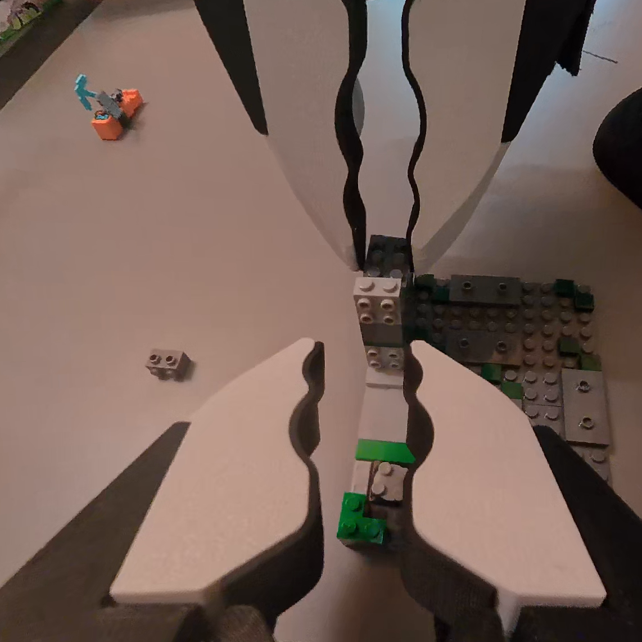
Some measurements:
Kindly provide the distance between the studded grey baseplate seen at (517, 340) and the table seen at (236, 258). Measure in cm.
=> 15.3 centimeters
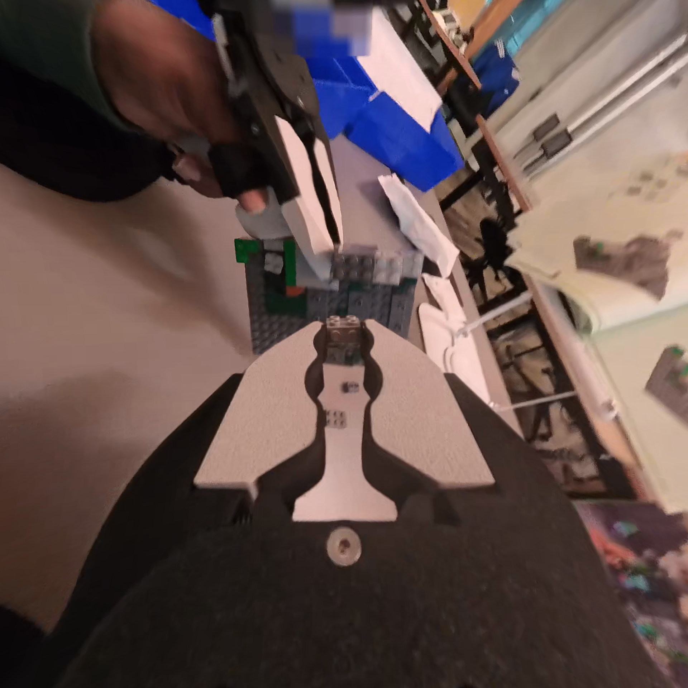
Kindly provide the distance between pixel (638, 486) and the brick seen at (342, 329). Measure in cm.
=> 167.3 centimeters
